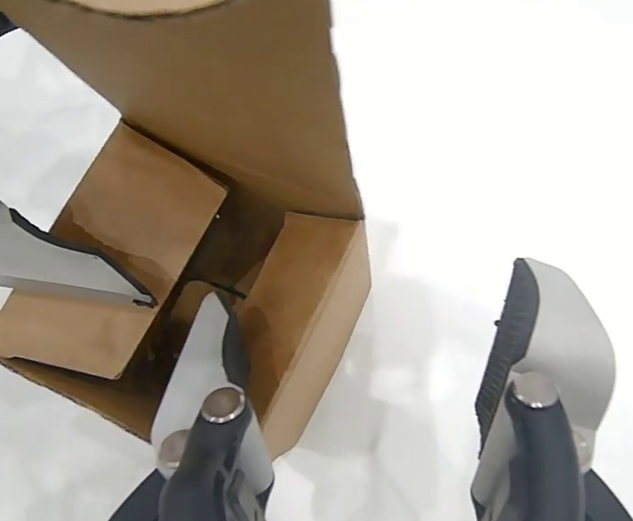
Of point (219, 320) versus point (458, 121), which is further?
point (458, 121)

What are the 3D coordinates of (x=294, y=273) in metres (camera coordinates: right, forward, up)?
(-0.007, 0.141, -0.006)

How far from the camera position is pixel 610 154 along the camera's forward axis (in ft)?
0.669

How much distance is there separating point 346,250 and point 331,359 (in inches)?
2.40

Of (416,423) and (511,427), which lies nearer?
(511,427)

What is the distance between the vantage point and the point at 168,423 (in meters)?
0.090

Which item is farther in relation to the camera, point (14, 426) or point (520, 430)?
point (14, 426)

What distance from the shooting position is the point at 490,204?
20.7 cm

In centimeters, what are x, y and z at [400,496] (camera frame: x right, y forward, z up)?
(3.5, 18.3, -10.3)

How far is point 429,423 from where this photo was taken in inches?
7.41

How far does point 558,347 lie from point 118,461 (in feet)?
0.645

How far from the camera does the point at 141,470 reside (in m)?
0.203

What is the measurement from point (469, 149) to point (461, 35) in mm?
70

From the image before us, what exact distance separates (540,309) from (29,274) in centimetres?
12.1

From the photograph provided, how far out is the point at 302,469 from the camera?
7.56 inches

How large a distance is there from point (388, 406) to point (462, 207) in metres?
0.101

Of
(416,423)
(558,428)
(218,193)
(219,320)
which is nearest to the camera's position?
(558,428)

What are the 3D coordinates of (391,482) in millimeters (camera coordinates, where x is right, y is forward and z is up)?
(31, 185, -97)

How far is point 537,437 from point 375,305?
5.45 inches

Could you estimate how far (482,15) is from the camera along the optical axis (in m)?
0.234

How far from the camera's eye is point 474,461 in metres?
0.181

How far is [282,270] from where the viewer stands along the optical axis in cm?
14.2

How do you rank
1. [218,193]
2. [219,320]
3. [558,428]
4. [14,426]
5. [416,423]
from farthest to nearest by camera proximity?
1. [14,426]
2. [416,423]
3. [218,193]
4. [219,320]
5. [558,428]
